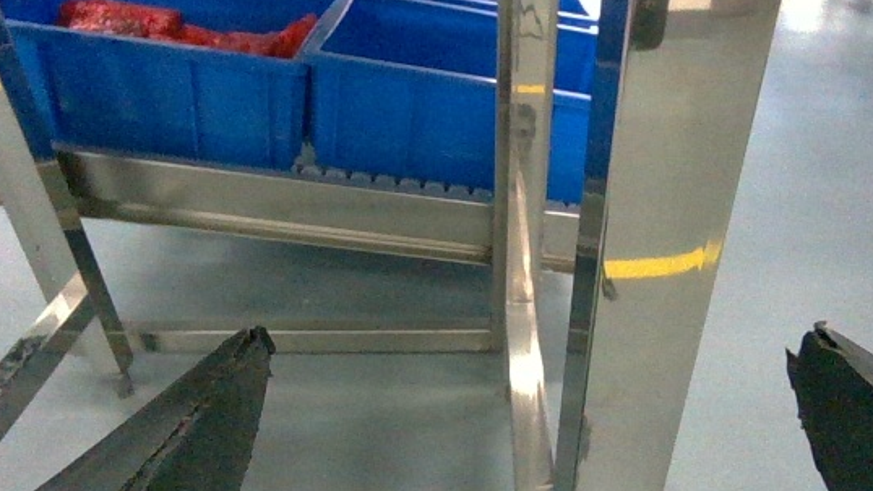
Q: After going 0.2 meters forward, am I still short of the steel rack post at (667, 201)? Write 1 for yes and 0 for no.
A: 0
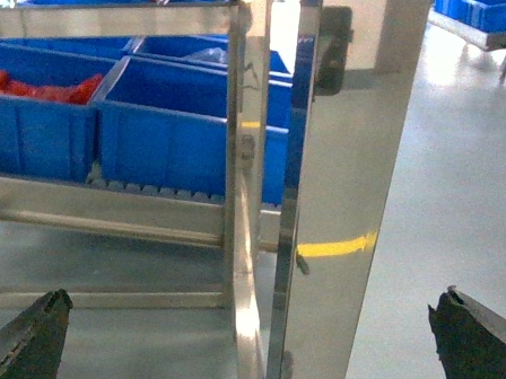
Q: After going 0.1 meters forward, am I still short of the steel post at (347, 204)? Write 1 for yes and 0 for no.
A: 0
